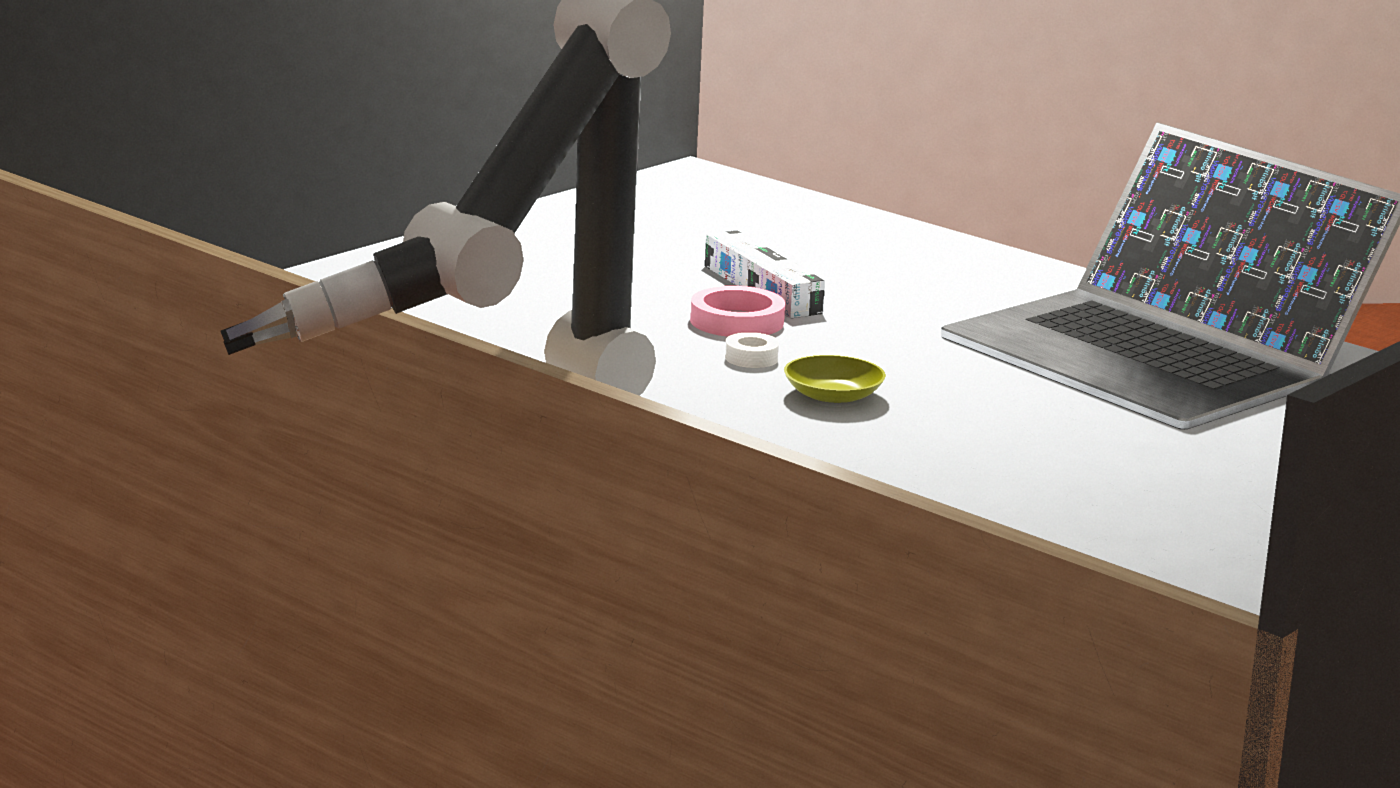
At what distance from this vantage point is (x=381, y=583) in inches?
101.08

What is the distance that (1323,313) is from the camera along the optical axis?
3.047 m

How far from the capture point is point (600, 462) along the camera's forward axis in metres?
2.343

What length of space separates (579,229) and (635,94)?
0.446 ft

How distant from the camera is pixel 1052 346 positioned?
3069mm

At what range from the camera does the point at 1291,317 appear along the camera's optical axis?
3.070 m

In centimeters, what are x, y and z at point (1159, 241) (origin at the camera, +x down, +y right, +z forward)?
(-17.1, 51.7, 321.0)

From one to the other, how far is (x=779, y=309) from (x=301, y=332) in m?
0.847

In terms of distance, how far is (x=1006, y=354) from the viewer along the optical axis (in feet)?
9.991

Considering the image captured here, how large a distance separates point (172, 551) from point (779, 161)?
3166 mm

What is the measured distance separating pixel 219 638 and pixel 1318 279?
4.015 ft

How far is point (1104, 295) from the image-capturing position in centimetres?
323.3

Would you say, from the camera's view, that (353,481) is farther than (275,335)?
Yes

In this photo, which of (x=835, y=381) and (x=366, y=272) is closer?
(x=366, y=272)

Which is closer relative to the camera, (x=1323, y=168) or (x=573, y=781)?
(x=573, y=781)

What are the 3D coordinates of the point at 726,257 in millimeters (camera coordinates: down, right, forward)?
(-156, 30, 3261)

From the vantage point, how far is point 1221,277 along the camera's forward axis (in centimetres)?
314.3
